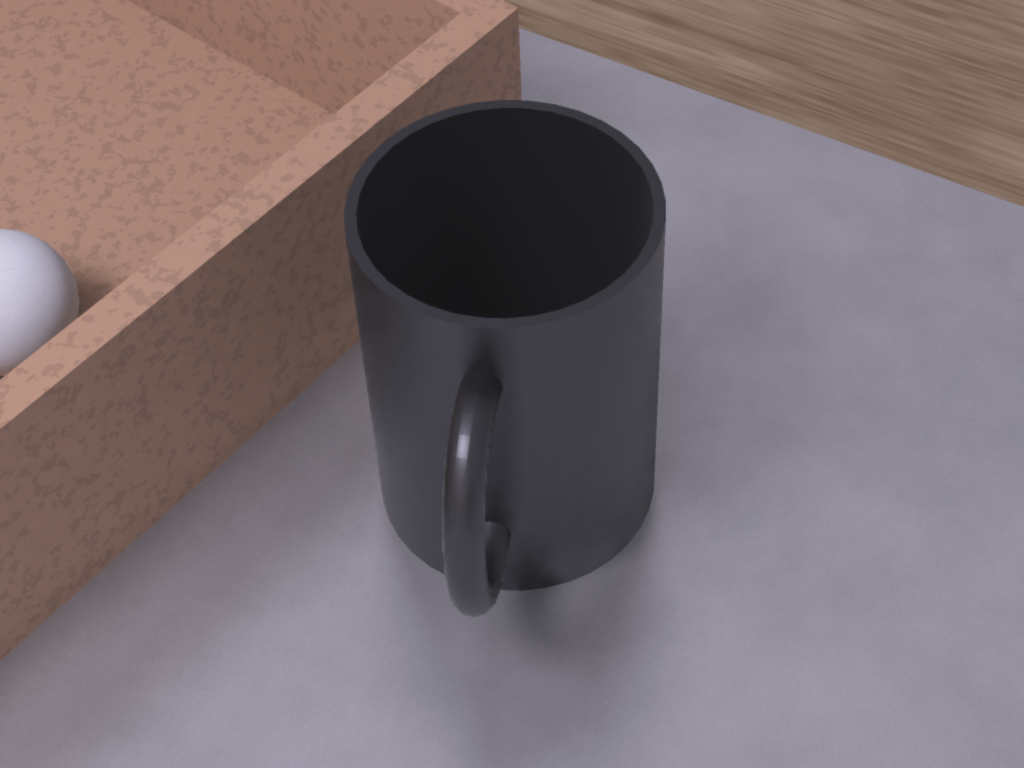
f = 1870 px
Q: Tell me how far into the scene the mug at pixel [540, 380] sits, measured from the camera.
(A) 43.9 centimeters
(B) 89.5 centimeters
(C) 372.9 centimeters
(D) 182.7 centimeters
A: (A)
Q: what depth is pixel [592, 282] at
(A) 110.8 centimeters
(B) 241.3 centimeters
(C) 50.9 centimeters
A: (C)
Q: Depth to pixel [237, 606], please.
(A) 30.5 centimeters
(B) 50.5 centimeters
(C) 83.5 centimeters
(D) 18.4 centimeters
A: (B)
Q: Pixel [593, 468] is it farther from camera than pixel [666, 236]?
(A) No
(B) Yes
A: (A)
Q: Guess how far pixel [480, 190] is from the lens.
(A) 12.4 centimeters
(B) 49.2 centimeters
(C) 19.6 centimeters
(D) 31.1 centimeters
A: (B)
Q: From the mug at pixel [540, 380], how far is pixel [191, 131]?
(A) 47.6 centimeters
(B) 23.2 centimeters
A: (B)
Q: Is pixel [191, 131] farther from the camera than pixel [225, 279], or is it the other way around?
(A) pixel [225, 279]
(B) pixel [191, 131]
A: (B)
